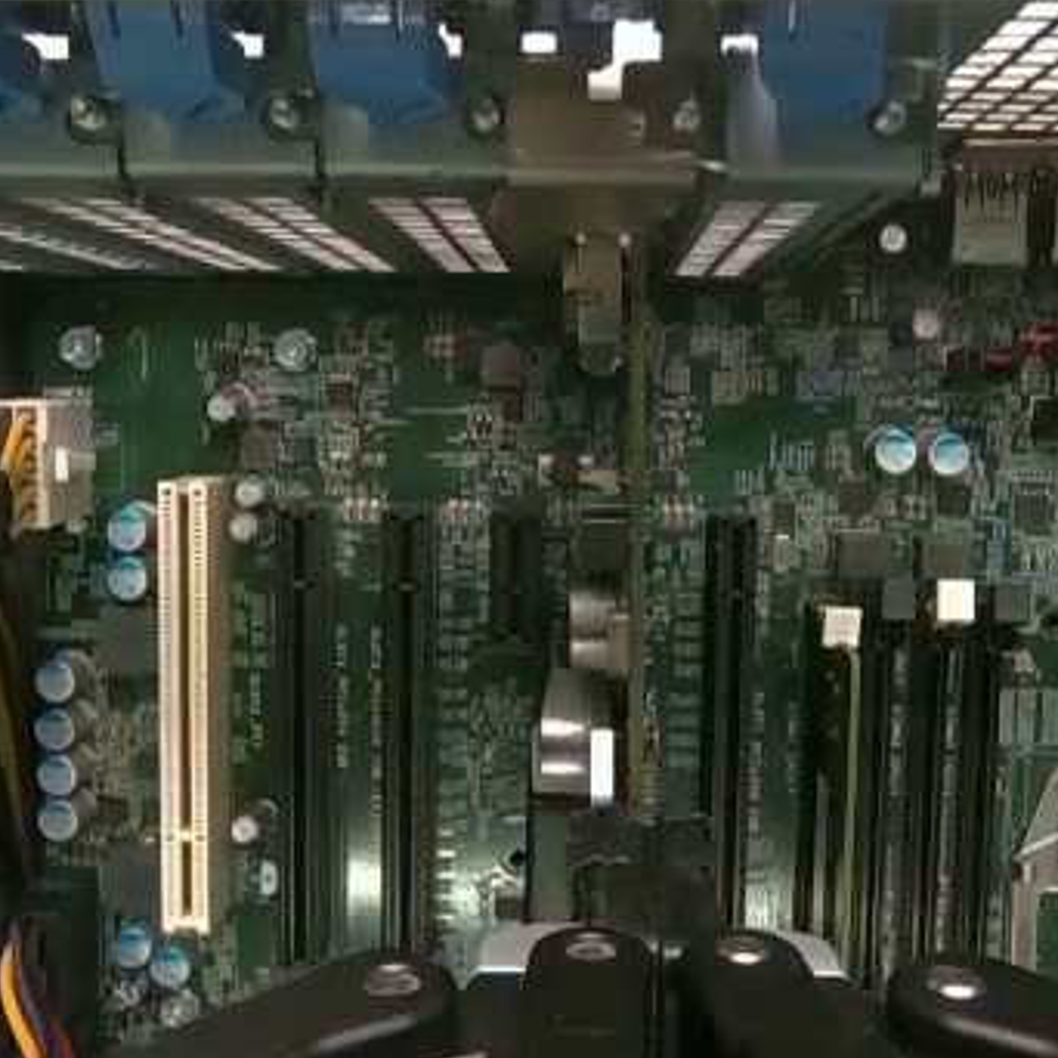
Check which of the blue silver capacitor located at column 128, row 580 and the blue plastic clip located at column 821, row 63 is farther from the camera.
The blue silver capacitor.
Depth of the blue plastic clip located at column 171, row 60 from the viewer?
0.112m.
